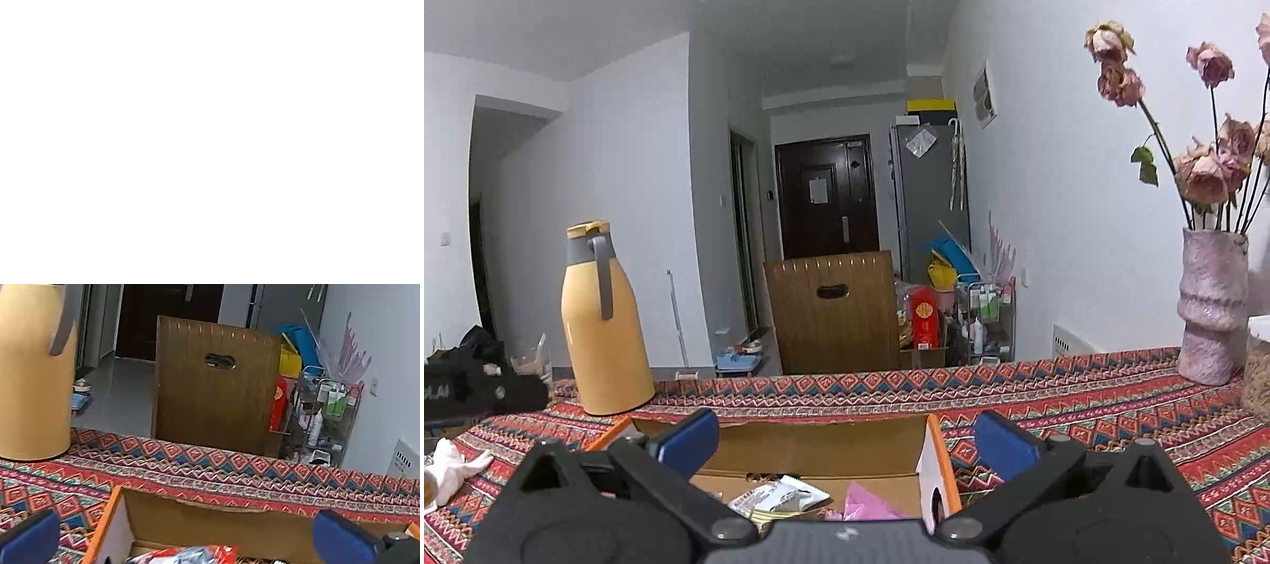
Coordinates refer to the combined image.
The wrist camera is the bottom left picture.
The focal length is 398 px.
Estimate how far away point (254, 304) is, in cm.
292.1
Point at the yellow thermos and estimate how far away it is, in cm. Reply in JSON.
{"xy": [29, 353], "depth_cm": 48.1}
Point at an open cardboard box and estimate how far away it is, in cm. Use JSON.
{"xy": [225, 518], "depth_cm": 38.5}
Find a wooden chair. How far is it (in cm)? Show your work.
Pixel: (215, 390)
Opposite edges: (156, 378), (278, 395)
Size in the image = √((278 - 156)² + (395 - 378)²) = 123 px
Real size ≈ 38.1 cm
Distance from the camera = focal length × real size / size in the image = 398 × 38.1 / 123 = 123.3 cm
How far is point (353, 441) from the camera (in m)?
1.98
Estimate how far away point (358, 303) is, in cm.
216.7
